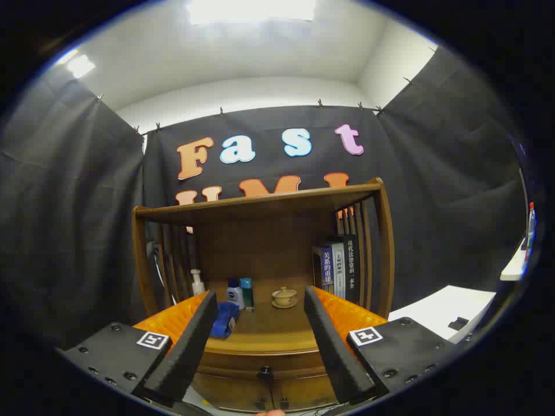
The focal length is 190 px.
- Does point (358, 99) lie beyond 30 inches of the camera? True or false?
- True
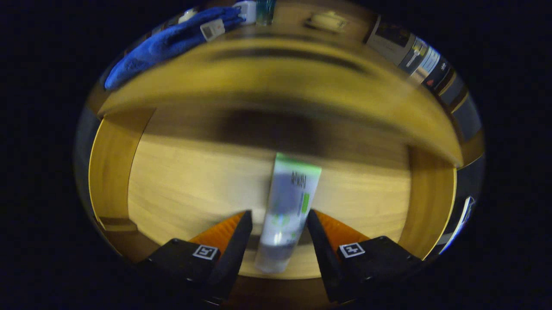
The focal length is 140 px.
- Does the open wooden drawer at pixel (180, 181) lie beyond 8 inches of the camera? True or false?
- False
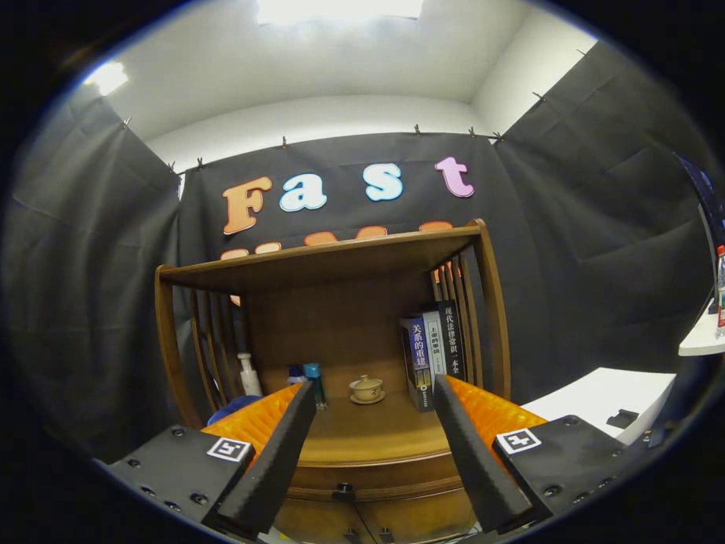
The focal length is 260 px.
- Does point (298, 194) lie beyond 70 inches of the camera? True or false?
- False
